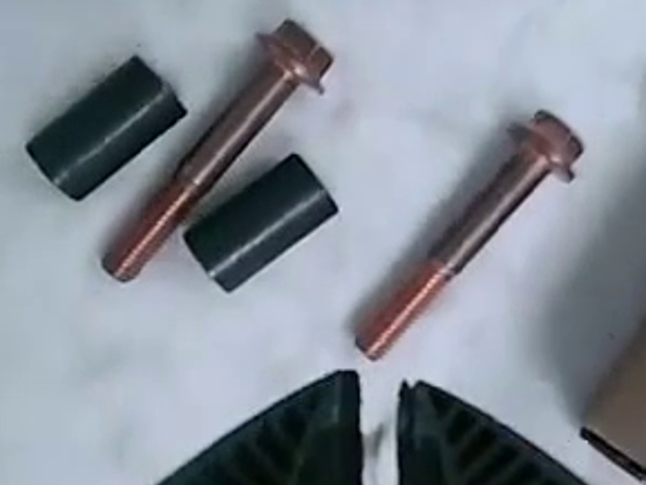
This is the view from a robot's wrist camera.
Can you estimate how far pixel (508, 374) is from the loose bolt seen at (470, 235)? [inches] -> 1.5 in
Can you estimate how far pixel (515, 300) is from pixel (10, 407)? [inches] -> 4.9 in
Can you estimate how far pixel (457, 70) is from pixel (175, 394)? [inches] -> 4.2 in
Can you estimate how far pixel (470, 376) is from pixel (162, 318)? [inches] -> 3.0 in
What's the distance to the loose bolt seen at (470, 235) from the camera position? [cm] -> 24.3 cm
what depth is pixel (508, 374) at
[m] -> 0.251 m
